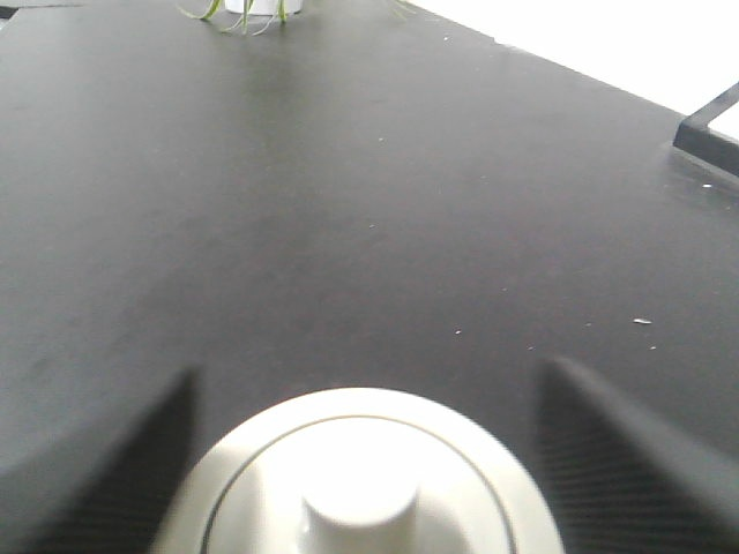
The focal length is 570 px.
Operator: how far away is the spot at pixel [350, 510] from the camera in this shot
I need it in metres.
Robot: 0.095 metres
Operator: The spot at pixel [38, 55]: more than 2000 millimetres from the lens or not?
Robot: no
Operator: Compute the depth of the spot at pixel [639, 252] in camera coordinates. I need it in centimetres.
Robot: 38.4 centimetres
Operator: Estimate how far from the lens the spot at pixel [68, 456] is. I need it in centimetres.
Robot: 7.8 centimetres
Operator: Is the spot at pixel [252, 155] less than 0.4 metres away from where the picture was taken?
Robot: no
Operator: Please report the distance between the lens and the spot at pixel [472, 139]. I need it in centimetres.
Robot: 55.2 centimetres
